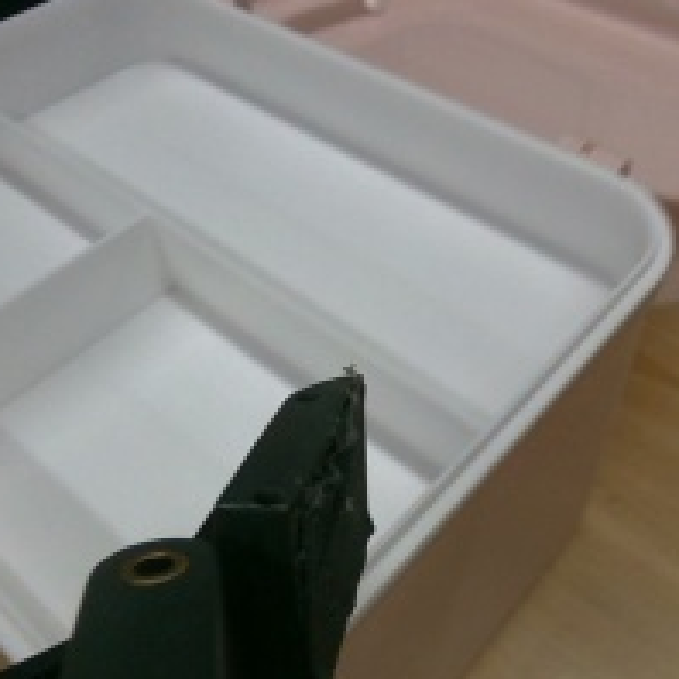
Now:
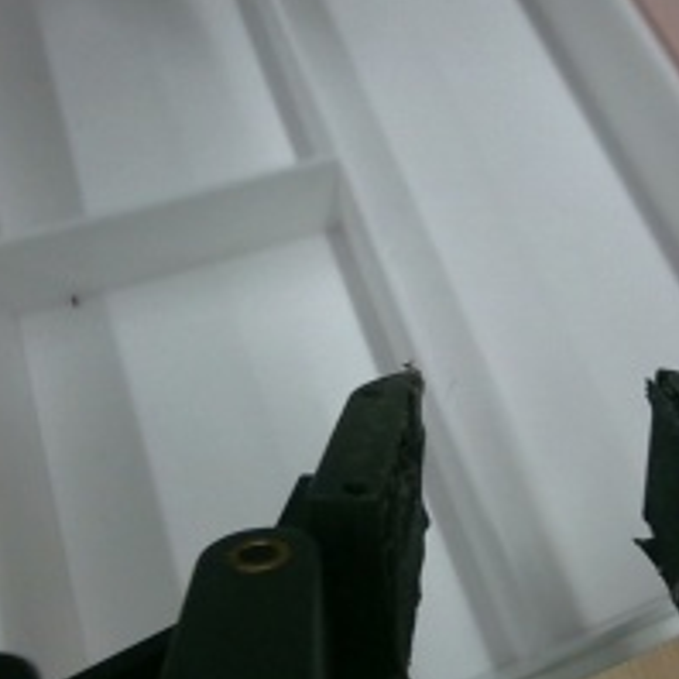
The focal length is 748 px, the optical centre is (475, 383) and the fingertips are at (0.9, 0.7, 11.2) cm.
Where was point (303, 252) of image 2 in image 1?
[157, 315]
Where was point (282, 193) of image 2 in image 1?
[107, 267]
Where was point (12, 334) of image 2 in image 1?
out of view
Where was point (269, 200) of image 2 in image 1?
[97, 278]
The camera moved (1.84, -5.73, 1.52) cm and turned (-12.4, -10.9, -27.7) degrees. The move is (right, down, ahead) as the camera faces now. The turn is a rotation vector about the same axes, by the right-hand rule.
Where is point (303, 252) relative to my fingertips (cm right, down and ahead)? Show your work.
Same point in image 1: (157, 315)
Lens distortion: small
With the camera's turn undone = (157, 315) rotated by (12.4, 10.9, 27.7) degrees = (401, 49)
Parallax in y = 49 - 252 = -203 px
Pixels from centre = 49 - 383 = -334 px
Depth = (focal length · move down - pixels from centre · move ahead) / parallax = (748 · (-5.73) - (-334) · 1.52) / (-203) = (-4286.04 - (-507.68)) / (-203) = -3778.36 / (-203) = 18.6 cm
Right of the camera = (x - centre x) · depth / focal length = (303 - 475) · 18.6 / 748 = -4.3 cm
Down from the camera = (y - centre y) · depth / focal length = (252 - 383) · 18.6 / 748 = -3.3 cm
Offset = (right, down, depth) - fingertips = (-4.3, -3.3, 18.6) - (0.9, 0.7, 11.2) = (-5.2, -4.0, 7.4) cm
If I closed now, would that point be between the fingertips? no
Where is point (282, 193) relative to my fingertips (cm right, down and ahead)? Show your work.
Same point in image 1: (107, 267)
Lens distortion: small
With the camera's turn undone = (107, 267) rotated by (12.4, 10.9, 27.7) degrees = (378, -19)
Parallax in y = -19 - 193 = -212 px
Pixels from centre = -19 - 383 = -402 px
Depth = (focal length · move down - pixels from centre · move ahead) / parallax = (748 · (-5.73) - (-402) · 1.52) / (-212) = (-4286.04 - (-611.04)) / (-212) = -3675 / (-212) = 17.3 cm
Right of the camera = (x - centre x) · depth / focal length = (282 - 475) · 17.3 / 748 = -4.5 cm
Down from the camera = (y - centre y) · depth / focal length = (193 - 383) · 17.3 / 748 = -4.4 cm
Offset = (right, down, depth) - fingertips = (-4.5, -4.4, 17.3) - (0.9, 0.7, 11.2) = (-5.4, -5.1, 6.1) cm
If I closed now, would that point be between the fingertips? no
